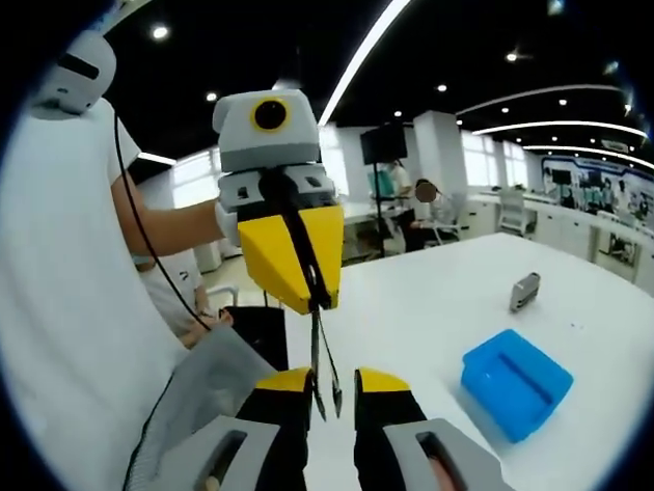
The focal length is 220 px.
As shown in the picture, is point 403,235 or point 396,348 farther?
point 403,235

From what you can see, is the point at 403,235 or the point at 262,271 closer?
the point at 262,271

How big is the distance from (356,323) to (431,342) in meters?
0.171

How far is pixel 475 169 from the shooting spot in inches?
170.09

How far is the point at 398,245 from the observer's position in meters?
2.480

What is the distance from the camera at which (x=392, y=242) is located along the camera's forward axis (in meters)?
2.460

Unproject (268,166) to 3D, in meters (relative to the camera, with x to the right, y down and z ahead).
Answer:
(-0.045, -0.061, 0.156)

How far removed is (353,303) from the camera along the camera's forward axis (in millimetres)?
547

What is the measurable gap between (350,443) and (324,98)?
4.056 m

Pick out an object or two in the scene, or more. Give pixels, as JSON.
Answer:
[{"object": "tweezers", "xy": [316, 355]}]

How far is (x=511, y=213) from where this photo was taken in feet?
6.839

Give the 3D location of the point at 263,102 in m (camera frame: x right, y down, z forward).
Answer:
(-0.046, -0.103, 0.128)

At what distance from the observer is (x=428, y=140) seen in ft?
11.787

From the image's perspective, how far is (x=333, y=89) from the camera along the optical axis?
275.9 cm

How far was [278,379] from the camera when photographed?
8.1 centimetres

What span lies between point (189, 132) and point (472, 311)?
443.5 cm

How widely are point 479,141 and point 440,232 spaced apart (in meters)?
4.217

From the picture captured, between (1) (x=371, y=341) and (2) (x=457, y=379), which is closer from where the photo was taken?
(2) (x=457, y=379)
